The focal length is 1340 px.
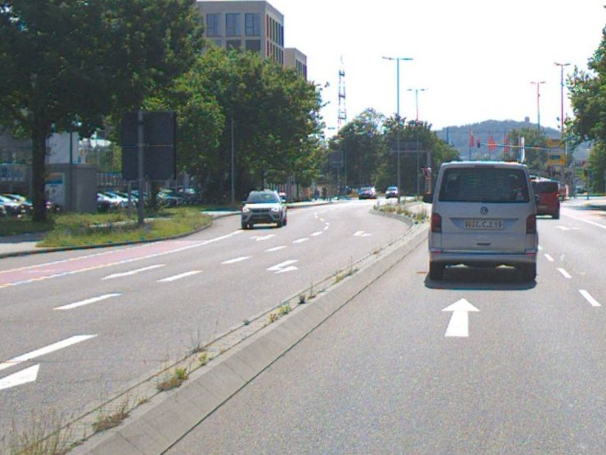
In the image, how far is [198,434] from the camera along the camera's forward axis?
28.0 feet

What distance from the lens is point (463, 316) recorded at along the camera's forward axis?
54.2 feet

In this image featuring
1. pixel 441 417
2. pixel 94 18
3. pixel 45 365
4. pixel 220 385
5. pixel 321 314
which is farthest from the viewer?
pixel 94 18

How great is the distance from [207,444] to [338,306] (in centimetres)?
897

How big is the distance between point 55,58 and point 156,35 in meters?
4.31

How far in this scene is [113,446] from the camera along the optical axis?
290 inches

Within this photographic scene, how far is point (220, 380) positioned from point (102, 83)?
45.7 meters

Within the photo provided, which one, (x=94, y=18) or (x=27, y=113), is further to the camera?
(x=27, y=113)

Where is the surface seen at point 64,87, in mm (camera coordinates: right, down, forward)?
(-9281, -5280, 54522)

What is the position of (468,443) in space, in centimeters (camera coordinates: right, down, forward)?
(102, 127, 820)

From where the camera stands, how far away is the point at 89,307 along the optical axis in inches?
767

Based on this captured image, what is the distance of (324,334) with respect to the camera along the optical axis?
14417 mm

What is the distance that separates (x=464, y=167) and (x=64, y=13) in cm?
3597

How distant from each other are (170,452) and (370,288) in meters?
13.3

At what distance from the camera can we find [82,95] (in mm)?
55063

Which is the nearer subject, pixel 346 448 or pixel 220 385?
pixel 346 448

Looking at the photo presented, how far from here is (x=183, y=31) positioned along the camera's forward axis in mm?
59422

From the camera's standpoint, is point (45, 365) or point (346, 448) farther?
point (45, 365)

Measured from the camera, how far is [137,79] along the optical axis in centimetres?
5688

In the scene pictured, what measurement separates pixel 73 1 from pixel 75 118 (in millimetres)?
8081

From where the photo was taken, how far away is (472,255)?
21.4m

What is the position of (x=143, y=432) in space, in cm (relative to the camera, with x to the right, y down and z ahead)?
(-90, 112, 794)

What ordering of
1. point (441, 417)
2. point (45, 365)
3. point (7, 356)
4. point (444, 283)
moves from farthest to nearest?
point (444, 283)
point (7, 356)
point (45, 365)
point (441, 417)
